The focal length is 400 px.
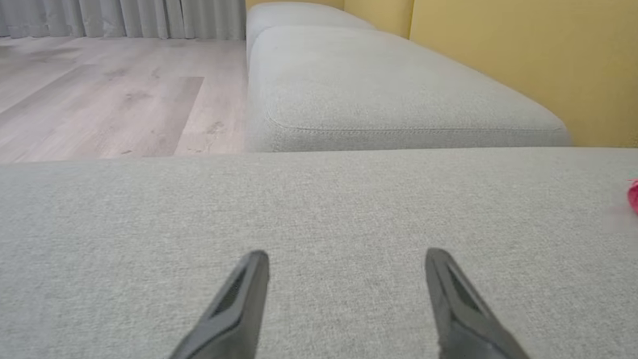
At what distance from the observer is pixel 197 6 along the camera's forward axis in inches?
133.69

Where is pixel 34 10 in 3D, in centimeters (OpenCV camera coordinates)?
(-217.9, -128.8, 324.5)

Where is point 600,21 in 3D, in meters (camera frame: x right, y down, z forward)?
(0.499, -0.283, 0.691)

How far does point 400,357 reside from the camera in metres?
0.167

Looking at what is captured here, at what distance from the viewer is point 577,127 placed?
28.66 inches

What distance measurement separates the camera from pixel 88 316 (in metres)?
0.188

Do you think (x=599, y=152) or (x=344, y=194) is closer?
(x=344, y=194)

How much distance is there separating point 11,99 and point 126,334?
2.076 meters

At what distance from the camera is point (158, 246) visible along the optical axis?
0.239m

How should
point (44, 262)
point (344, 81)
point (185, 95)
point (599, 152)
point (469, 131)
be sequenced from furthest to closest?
point (185, 95) > point (344, 81) > point (469, 131) > point (599, 152) > point (44, 262)

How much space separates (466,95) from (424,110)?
0.115 meters

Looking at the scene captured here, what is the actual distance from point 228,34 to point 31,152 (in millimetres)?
2485

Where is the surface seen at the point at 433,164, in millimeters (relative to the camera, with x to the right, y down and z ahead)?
(108, -14, 371)

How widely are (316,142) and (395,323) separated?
42.7cm

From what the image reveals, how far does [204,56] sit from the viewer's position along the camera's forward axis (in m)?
2.837

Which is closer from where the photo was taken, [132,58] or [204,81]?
[204,81]

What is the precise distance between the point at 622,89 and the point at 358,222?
0.640 m

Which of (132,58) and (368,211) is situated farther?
(132,58)

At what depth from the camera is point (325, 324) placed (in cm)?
18.4

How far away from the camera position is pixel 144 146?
1.377 metres

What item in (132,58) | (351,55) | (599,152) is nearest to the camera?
(599,152)

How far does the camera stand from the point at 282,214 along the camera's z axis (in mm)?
273

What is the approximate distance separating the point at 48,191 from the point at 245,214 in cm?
16.3
